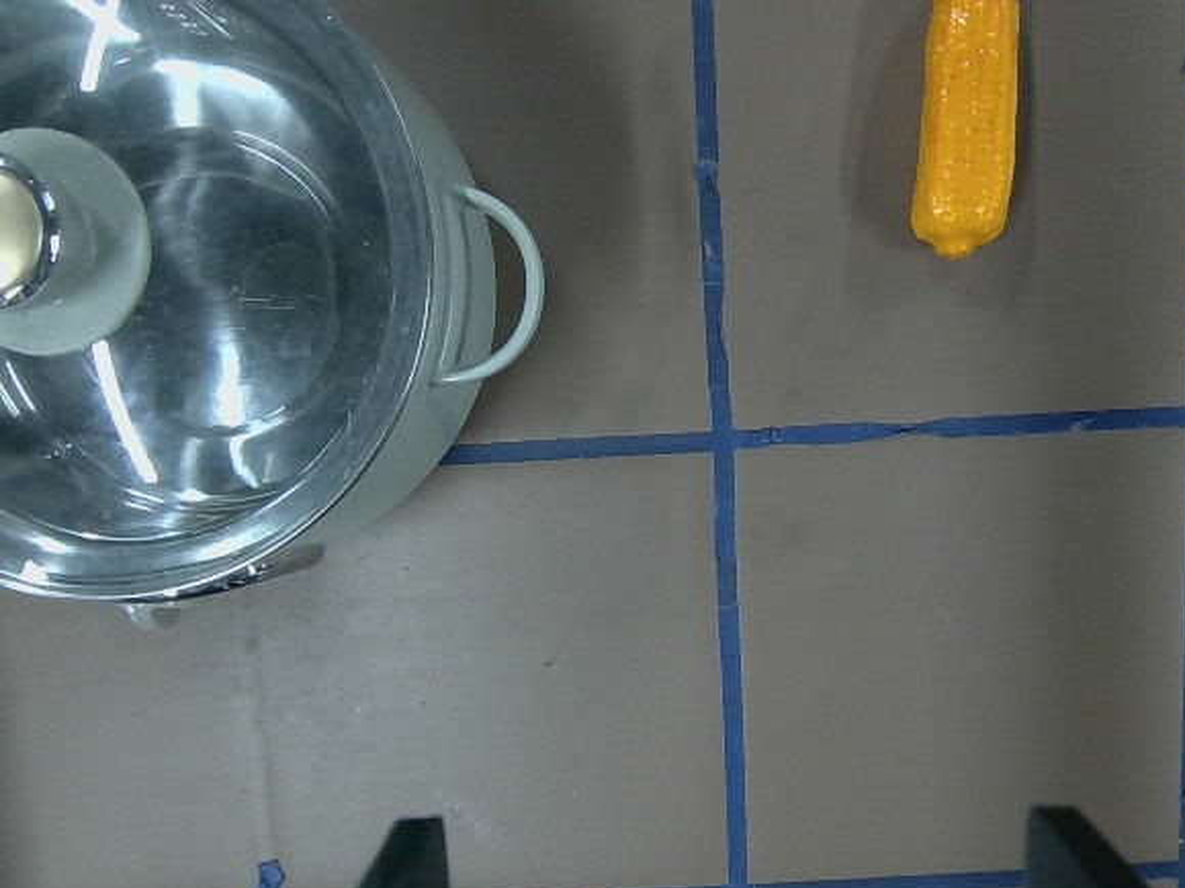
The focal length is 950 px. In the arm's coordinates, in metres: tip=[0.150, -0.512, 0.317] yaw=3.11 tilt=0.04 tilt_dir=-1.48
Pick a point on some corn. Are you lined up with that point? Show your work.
Corn: at (967, 123)
Where the gripper would land: (689, 572)
Error right in the picture ≈ 0.124 m
Error up in the picture ≈ 0.204 m
Picture right, in the arm's axes = (cos(yaw), sin(yaw)) = (cos(3.11), sin(3.11)) = (-1.000, 0.032)
Picture up, in the arm's axes = (-sin(yaw), cos(yaw)) = (-0.032, -1.000)
Move = error right * picture right + error up * picture up = 0.124 * (-1.000, 0.032) + 0.204 * (-0.032, -1.000) = (-0.131, -0.200) m
New position = tip + move = (0.150, -0.512) + (-0.131, -0.200) = (0.019, -0.712) m
Length of the move = sqrt((-0.131)^2 + (-0.200)^2) = 0.239 m
Lined up (within 0.02 m)? 0.239 >= 0.02, so no
